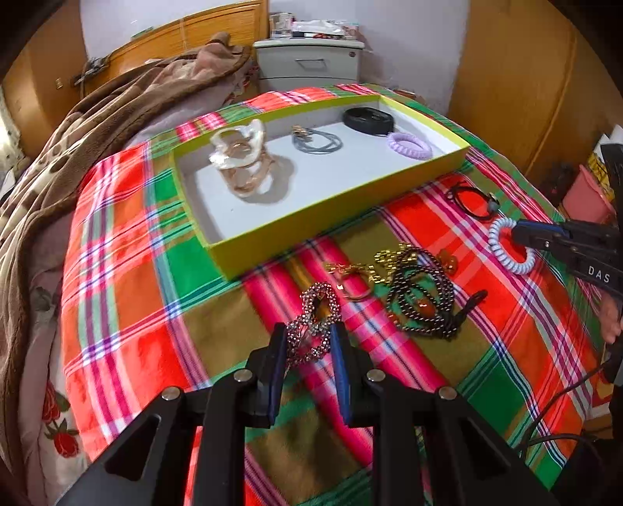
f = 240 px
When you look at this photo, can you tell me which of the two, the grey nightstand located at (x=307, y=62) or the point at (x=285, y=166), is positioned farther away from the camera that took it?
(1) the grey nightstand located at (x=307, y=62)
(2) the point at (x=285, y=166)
(1) the grey nightstand located at (x=307, y=62)
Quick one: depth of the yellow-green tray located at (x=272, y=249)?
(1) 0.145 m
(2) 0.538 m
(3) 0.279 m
(1) 0.145 m
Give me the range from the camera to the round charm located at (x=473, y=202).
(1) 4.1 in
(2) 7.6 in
(2) 7.6 in
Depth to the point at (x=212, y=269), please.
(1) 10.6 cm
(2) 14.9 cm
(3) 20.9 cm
(2) 14.9 cm
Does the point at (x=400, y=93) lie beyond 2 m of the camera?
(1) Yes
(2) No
(2) No
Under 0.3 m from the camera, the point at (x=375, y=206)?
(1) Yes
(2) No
(1) Yes
